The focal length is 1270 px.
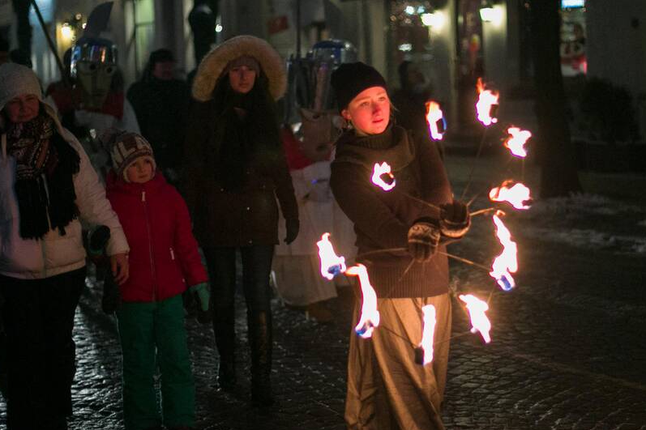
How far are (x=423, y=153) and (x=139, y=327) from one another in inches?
79.2

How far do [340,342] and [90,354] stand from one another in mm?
1658

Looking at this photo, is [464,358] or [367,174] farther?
[464,358]

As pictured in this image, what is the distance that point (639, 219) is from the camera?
14.1 m

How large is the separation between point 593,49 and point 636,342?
13.7m

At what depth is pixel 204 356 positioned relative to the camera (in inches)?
326

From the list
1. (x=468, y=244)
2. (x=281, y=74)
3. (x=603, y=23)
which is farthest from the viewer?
(x=603, y=23)

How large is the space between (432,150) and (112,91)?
535cm

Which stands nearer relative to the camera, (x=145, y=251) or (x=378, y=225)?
(x=378, y=225)

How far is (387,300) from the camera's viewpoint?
5.00 metres

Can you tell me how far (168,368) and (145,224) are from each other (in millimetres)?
729

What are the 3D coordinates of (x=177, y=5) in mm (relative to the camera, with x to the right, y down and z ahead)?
(-4064, -5850, 35536)

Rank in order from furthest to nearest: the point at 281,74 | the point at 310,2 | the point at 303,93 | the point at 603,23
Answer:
the point at 310,2 > the point at 603,23 > the point at 303,93 > the point at 281,74

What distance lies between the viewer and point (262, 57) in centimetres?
721

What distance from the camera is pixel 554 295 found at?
32.7 feet

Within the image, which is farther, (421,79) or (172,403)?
(421,79)

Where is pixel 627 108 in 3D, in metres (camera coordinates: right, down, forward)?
(4.65, -1.63, 19.30)

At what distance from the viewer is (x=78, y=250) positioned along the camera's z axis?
6.05 m

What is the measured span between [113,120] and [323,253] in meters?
5.30

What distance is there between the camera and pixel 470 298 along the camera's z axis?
181 inches

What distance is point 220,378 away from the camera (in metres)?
7.38

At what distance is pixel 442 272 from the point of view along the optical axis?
16.6 ft

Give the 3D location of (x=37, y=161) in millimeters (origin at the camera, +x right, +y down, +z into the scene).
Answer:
(-1316, -247, 5900)
